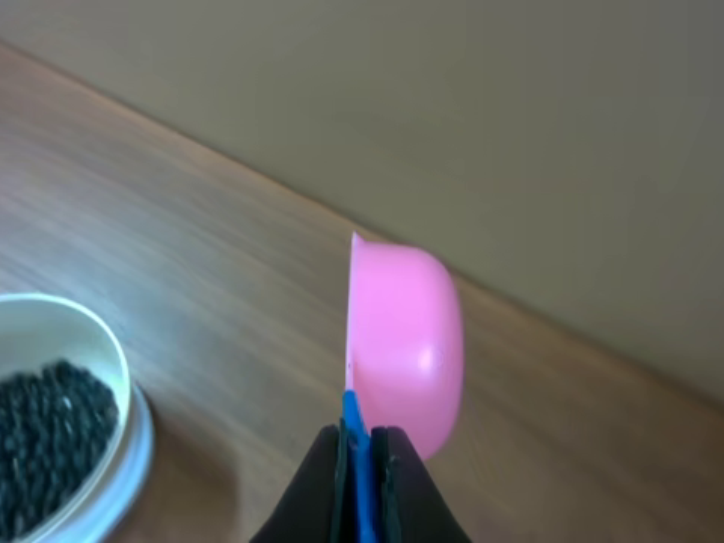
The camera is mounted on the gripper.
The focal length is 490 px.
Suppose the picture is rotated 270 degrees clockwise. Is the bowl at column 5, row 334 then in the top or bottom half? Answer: bottom
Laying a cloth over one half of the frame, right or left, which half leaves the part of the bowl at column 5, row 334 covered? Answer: left
